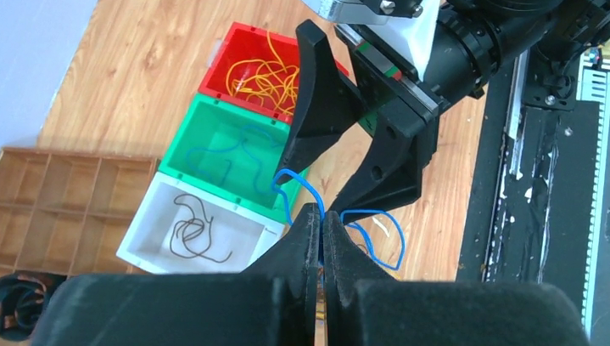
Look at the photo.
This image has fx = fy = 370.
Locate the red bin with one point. [237, 42]
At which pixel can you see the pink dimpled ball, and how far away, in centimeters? Not found
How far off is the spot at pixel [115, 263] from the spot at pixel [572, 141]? 68.0 cm
